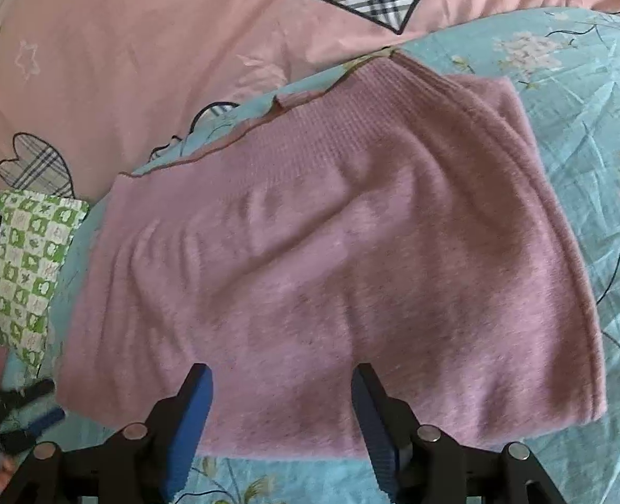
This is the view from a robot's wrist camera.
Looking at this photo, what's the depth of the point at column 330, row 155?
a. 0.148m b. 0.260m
b. 0.260m
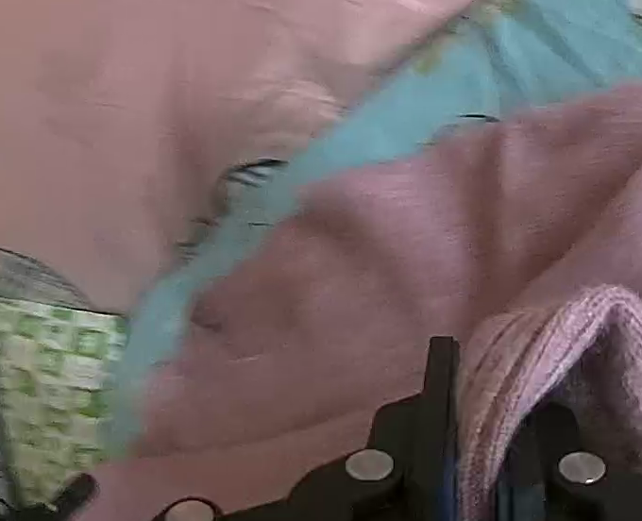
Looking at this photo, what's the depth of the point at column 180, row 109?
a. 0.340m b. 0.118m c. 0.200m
a. 0.340m
